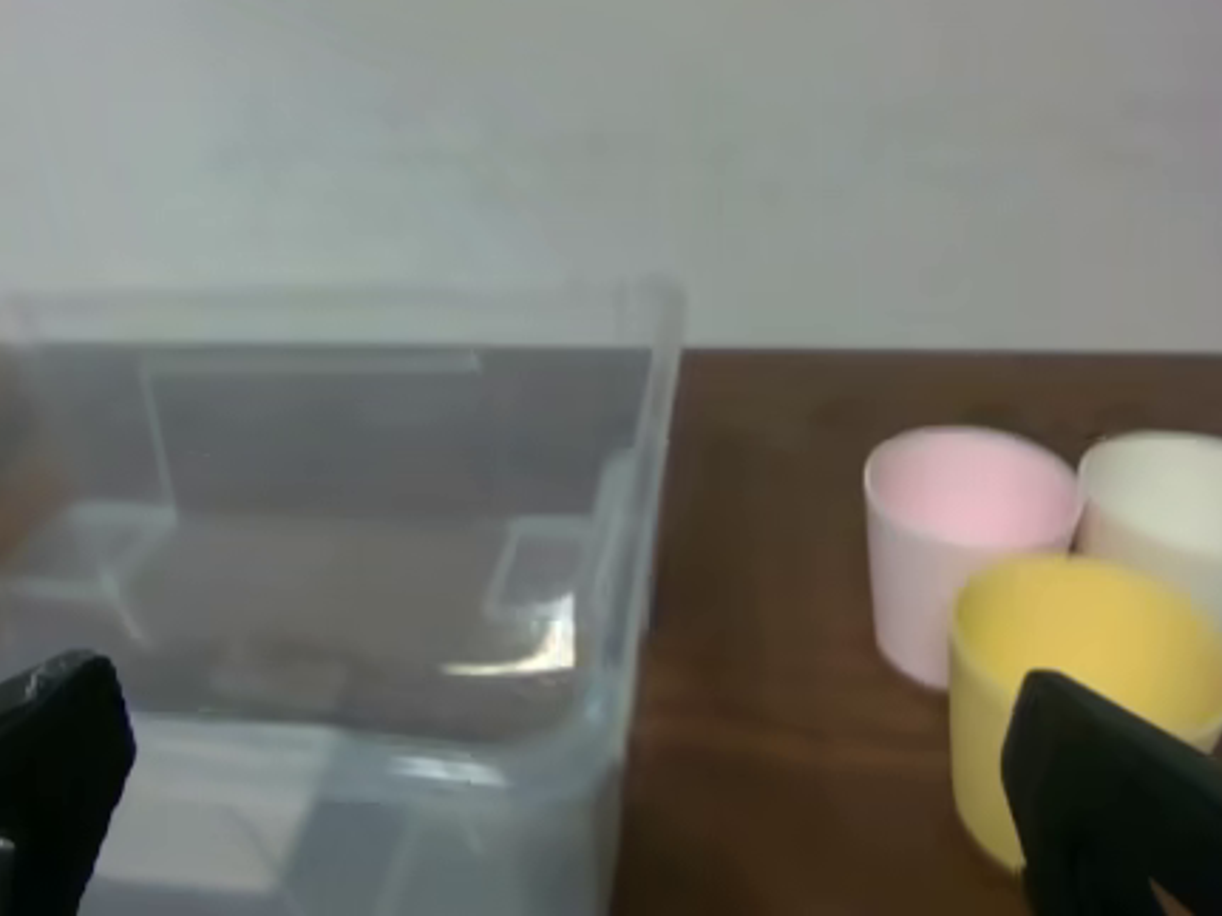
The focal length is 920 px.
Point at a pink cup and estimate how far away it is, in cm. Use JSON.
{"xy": [973, 500], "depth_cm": 36.6}
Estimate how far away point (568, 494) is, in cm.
43.9
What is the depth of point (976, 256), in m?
0.563
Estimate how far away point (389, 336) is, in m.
0.430
